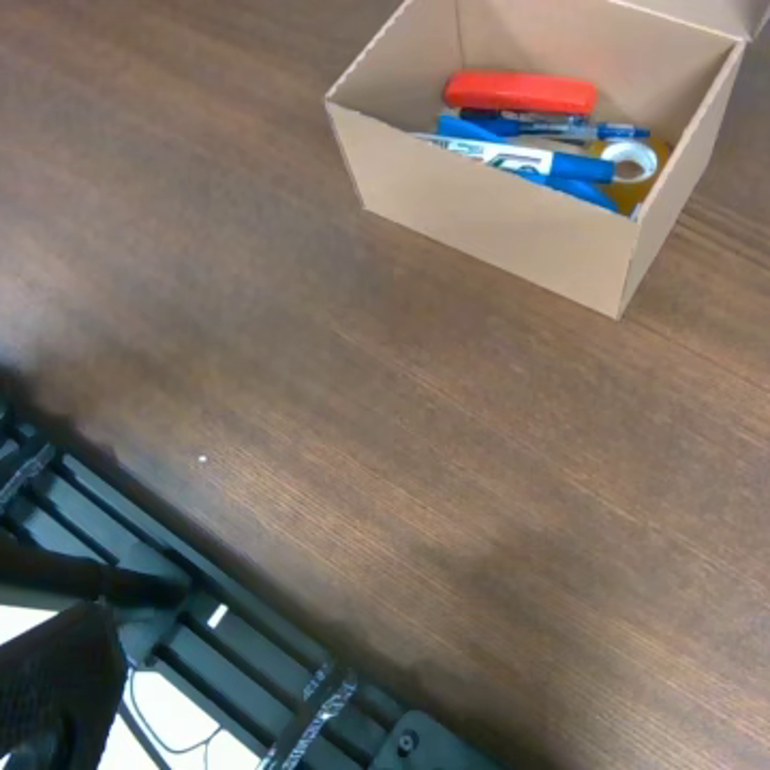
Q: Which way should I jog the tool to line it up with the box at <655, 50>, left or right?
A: right
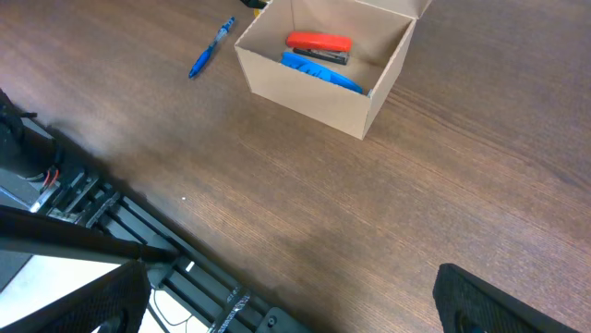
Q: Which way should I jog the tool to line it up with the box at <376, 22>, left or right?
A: right
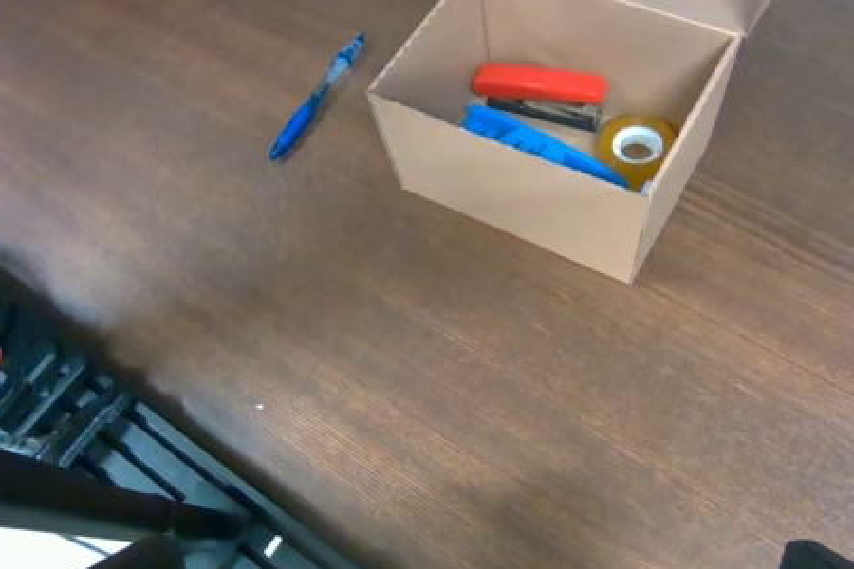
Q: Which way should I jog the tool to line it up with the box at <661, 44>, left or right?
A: right
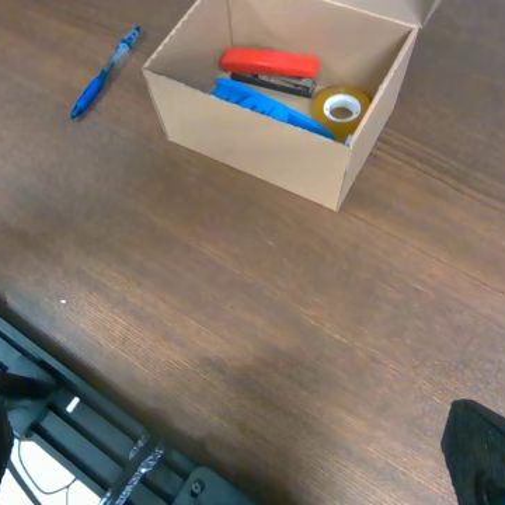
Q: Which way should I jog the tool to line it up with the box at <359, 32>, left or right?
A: right
